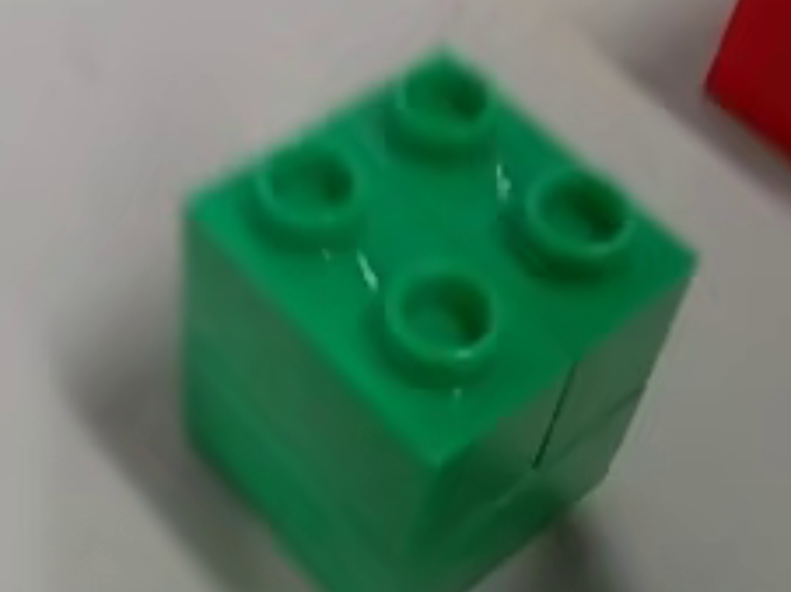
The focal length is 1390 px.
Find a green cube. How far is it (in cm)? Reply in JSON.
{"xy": [425, 324], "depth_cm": 11.0}
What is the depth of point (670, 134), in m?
0.17
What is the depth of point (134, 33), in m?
0.18
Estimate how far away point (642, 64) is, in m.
0.18
